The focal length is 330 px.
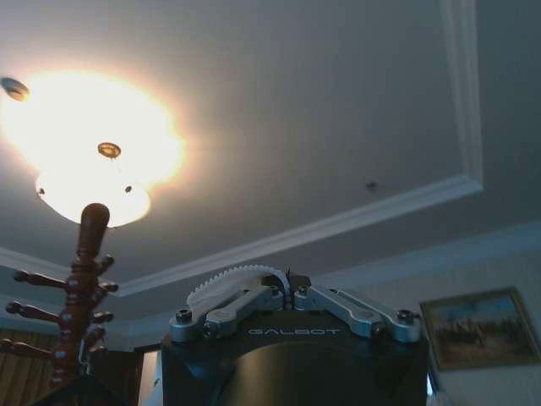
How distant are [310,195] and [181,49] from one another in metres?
1.47

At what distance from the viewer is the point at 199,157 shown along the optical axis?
2162 mm

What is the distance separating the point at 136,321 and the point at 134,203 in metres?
3.94

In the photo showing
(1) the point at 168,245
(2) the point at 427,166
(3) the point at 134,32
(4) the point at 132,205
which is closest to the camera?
(3) the point at 134,32

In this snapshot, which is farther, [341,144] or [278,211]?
[278,211]

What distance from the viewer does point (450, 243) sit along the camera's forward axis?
127.91 inches

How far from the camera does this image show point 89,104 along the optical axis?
175.6cm

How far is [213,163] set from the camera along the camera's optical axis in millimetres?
2220

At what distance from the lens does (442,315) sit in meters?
3.06

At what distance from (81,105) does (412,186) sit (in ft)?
7.61

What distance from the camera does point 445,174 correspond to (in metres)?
2.48

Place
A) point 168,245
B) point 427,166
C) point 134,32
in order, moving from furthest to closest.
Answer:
point 168,245 → point 427,166 → point 134,32

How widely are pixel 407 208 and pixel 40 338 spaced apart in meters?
4.94

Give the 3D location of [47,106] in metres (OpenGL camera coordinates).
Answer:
(-1.166, 0.527, -1.751)

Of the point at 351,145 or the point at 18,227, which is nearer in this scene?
the point at 351,145

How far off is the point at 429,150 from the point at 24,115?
8.099ft

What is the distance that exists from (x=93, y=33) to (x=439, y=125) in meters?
1.95

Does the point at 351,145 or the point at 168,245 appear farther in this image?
the point at 168,245

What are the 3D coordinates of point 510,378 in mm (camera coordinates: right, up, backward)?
(1957, -1389, -2639)

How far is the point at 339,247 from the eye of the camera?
3.18 meters

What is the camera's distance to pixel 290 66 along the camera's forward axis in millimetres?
1633

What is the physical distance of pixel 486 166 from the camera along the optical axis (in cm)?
221.3

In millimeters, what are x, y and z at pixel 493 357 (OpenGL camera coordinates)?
(1900, -1272, -2748)
